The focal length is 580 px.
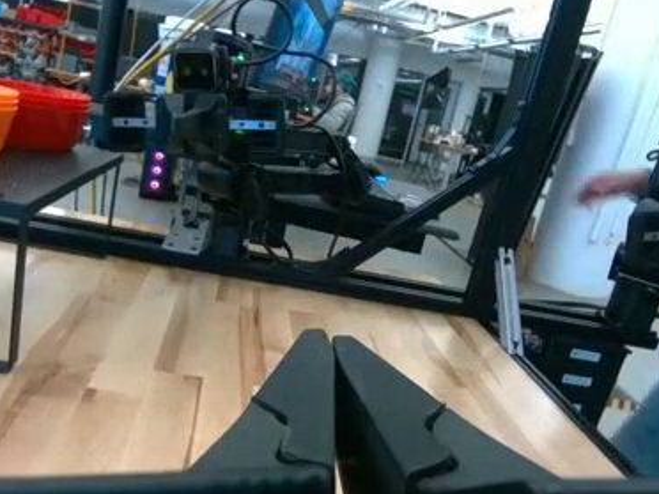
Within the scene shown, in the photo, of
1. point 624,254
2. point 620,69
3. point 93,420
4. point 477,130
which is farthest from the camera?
point 477,130

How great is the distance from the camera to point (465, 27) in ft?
15.22

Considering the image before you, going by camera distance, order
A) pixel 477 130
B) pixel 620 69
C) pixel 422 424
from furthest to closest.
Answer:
1. pixel 477 130
2. pixel 620 69
3. pixel 422 424

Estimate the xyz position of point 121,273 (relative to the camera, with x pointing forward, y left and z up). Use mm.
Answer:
(775, 290, -37)

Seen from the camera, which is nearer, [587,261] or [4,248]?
[4,248]

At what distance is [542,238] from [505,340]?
11.324ft

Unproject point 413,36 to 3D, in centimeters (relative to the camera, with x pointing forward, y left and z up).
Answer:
(450.5, -63.6, 162.3)

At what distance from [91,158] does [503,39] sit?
178.50 inches

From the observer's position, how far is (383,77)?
453.2 cm

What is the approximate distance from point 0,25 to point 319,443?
4832 millimetres

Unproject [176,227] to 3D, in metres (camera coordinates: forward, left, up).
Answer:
(0.883, 0.241, 0.030)

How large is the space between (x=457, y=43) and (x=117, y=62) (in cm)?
403.3

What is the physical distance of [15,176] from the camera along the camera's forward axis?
1.705 feet

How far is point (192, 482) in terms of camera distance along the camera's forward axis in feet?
0.12

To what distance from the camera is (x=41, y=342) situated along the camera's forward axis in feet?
1.78

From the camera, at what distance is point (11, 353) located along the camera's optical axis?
0.49m

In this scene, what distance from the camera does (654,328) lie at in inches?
33.75

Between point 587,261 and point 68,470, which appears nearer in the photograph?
point 68,470

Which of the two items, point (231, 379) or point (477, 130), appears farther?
point (477, 130)

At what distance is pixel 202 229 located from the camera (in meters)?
0.88

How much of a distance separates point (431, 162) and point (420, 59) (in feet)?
2.60

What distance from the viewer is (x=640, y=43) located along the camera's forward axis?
12.248 feet

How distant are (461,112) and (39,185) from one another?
14.241ft
